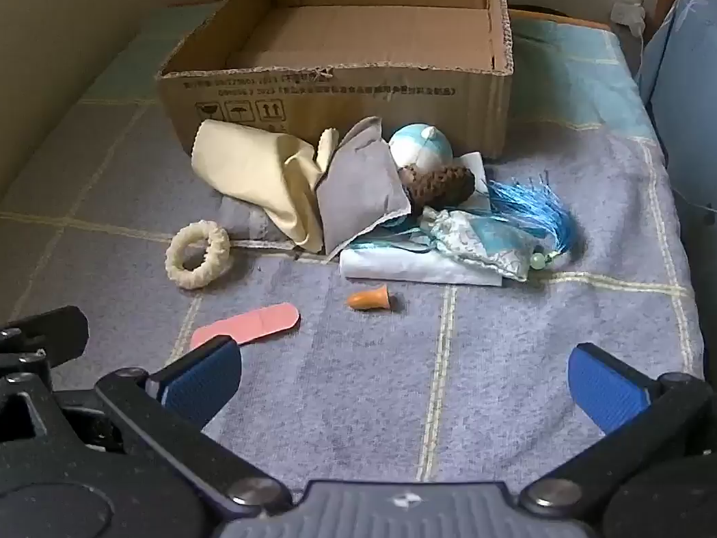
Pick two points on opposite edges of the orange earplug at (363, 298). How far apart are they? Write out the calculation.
True size ≈ 2.5 cm
Edges: (346, 300), (389, 297)
Size in pixels = √((389 - 346)² + (300 - 297)²) = 43 px
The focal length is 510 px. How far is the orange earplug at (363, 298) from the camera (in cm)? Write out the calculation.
Distance from the camera = focal length · true size / size in pixels = 510 · 2.5 / 43 = 29.7 cm
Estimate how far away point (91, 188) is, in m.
0.369
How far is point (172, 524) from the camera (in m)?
0.047
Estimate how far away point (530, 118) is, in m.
0.409
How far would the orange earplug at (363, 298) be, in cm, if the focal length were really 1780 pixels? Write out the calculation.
Distance from the camera = focal length · true size / size in pixels = 1780 · 2.5 / 43 = 103.5 cm
